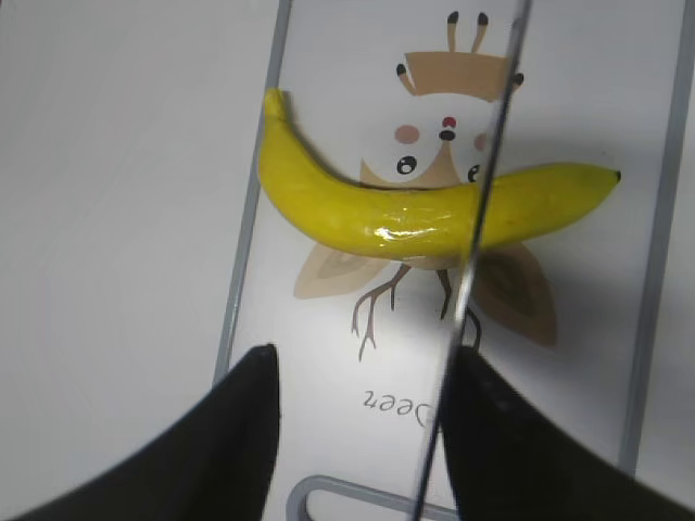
[request] What 3D move, in the hand's own frame, puts the fingertips on the blade?
1) left: 85 mm, down: 82 mm, forward: 204 mm
2) left: 85 mm, up: 82 mm, forward: 204 mm
3) right: 85 mm, down: 82 mm, forward: 204 mm
4) right: 85 mm, up: 82 mm, forward: 204 mm
[reply] 4)
[request] Please report the distance between the lens and the banana.
1) 256 mm
2) 697 mm
3) 423 mm
[reply] 1)
[request] Say whether the banana is left of the gripper.
1) No
2) Yes
[reply] 1)
